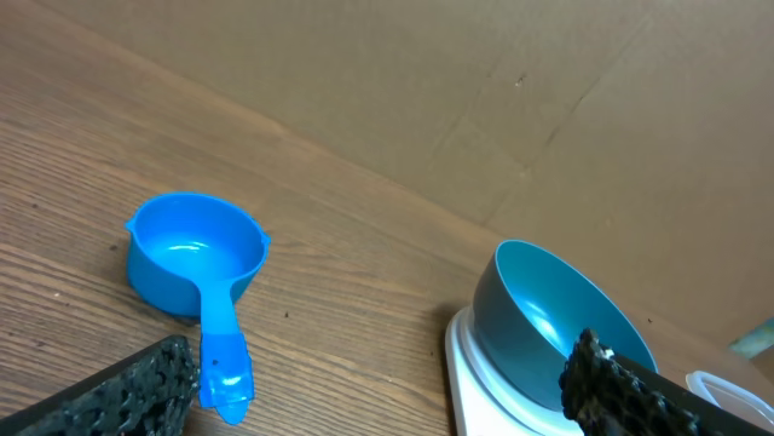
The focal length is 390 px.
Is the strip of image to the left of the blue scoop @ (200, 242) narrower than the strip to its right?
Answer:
Yes
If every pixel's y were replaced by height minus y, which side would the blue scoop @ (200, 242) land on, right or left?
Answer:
Left
